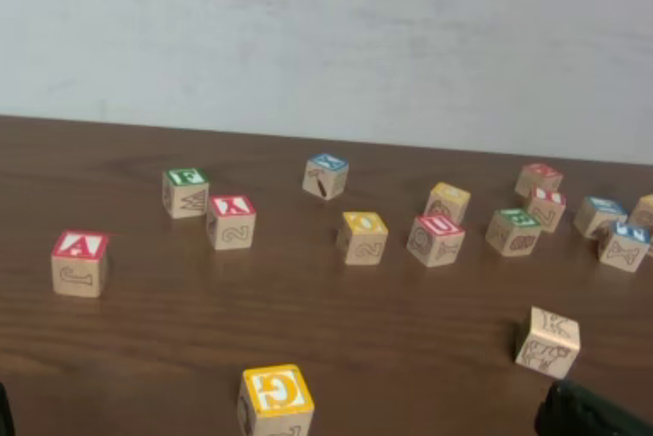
| gripper approach distance the yellow-faced cube near <276, 409> | 13 centimetres. |
